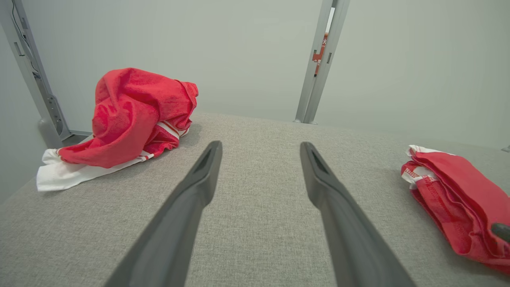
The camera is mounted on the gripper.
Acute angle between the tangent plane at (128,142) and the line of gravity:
8°
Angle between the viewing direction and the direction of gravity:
54°
